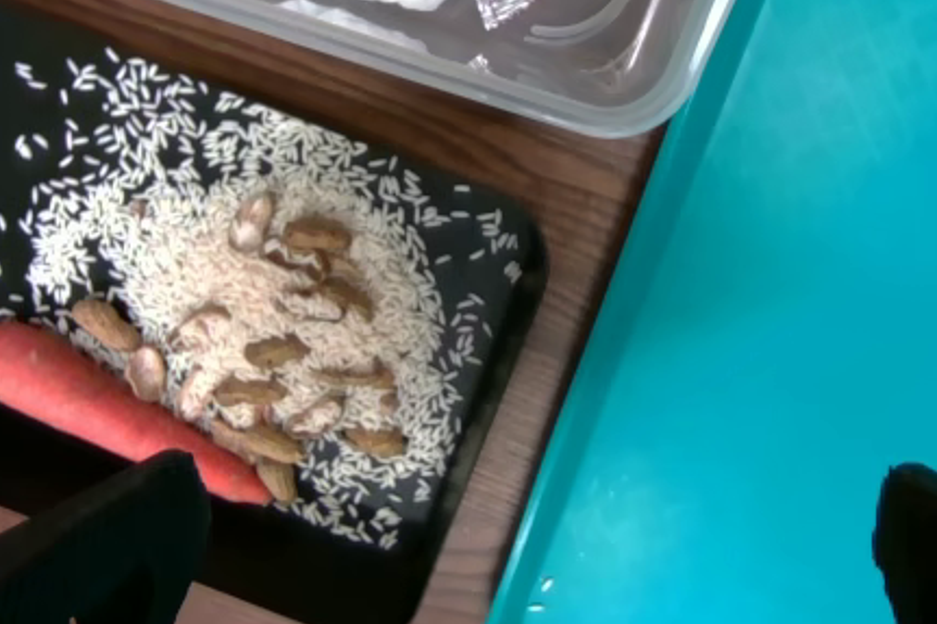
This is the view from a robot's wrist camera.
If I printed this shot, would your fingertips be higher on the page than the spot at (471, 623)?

yes

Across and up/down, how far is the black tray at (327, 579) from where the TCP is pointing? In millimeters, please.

left by 91mm and down by 185mm

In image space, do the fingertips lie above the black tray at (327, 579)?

yes

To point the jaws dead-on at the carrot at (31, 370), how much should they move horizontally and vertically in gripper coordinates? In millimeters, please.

left by 204mm and down by 96mm

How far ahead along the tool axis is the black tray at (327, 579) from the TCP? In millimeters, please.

around 131mm

